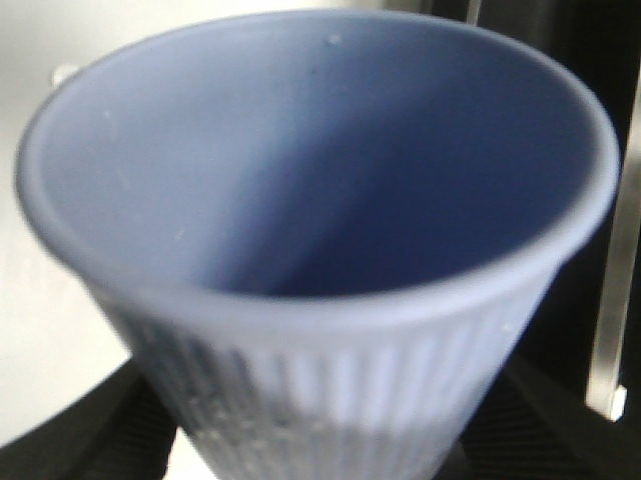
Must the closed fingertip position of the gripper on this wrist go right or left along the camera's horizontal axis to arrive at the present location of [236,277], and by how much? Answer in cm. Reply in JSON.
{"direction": "left", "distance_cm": 2.2}

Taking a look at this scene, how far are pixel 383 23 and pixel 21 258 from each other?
35.4 cm

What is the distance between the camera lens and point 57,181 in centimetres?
7.0

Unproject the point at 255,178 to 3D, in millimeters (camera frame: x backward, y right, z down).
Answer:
(-112, -16, -12)

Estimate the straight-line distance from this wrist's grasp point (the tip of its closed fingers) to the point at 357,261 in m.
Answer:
0.027

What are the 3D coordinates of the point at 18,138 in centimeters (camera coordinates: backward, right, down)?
(-35.7, -22.0, -6.6)

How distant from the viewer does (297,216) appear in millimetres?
122

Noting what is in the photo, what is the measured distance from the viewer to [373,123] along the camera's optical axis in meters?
0.108

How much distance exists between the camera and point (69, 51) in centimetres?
35.6

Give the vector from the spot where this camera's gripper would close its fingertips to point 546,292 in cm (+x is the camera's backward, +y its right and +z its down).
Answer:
(-15.4, 12.1, 0.3)

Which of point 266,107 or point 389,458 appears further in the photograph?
point 266,107

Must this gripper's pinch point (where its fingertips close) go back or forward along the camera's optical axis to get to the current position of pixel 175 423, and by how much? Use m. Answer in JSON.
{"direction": "back", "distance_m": 0.042}

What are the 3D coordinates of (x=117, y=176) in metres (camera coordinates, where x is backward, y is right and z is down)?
(-0.085, -0.036, -0.009)

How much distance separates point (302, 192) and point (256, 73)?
3.0cm

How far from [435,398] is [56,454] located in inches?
2.01

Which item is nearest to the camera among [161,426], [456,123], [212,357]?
[212,357]

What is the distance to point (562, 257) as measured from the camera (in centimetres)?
5.4

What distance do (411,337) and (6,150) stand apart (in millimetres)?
393

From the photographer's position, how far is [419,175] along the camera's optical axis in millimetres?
108

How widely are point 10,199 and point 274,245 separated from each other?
12.50 inches

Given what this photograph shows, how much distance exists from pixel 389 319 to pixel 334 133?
2.81 inches

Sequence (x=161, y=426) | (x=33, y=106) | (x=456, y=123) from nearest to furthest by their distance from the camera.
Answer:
(x=161, y=426) → (x=456, y=123) → (x=33, y=106)

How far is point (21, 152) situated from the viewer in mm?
69

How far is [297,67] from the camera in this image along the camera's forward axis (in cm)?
10.3

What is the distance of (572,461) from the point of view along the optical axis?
0.064 m

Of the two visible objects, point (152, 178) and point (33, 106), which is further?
point (33, 106)
